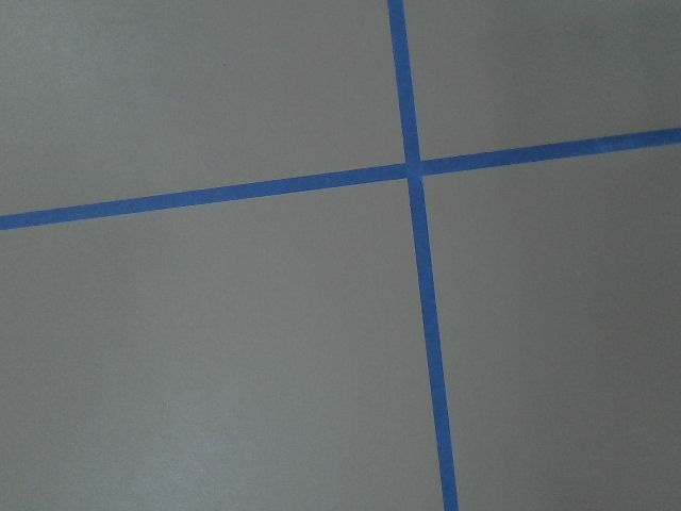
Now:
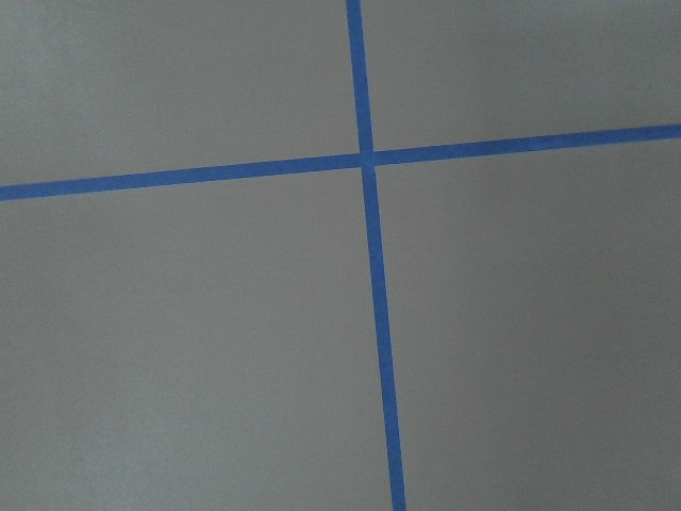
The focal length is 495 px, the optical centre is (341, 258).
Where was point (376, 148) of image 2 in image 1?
[422, 157]
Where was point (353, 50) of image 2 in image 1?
[396, 52]
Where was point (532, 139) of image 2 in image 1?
[594, 141]
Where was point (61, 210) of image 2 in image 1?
[103, 232]
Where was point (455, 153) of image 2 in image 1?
[509, 159]
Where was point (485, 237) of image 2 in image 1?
[543, 249]
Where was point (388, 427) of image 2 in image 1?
[441, 447]
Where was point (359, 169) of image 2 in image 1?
[405, 180]
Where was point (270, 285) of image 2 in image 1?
[315, 304]
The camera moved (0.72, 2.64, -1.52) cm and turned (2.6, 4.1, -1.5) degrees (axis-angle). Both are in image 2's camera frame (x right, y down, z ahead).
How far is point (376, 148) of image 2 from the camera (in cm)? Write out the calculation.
In image 1: (422, 157)
Lens distortion: small
Corrected for the turn = (422, 157) rotated by (-2.6, -4.1, 1.5) degrees = (388, 183)
Shift in y = 183 − 148 = 35 px
Pixels from centre = 183 − 258 = -75 px
Depth = (focal length × move down − pixels from centre × move ahead) ÷ shift = (495 × 2.64 − (-75) × (-1.52)) ÷ 35 = (1306.8 − 114) ÷ 35 = 1192.8 ÷ 35 = 34.1 cm
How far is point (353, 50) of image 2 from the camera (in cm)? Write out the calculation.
In image 1: (396, 52)
Lens distortion: small
Corrected for the turn = (396, 52) rotated by (-2.6, -4.1, 1.5) degrees = (365, 80)
Shift in y = 80 − 50 = 30 px
Pixels from centre = 80 − 258 = -178 px
Depth = (focal length × move down − pixels from centre × move ahead) ÷ shift = (495 × 2.64 − (-178) × (-1.52)) ÷ 30 = (1306.8 − 270.56) ÷ 30 = 1036.24 ÷ 30 = 34.5 cm
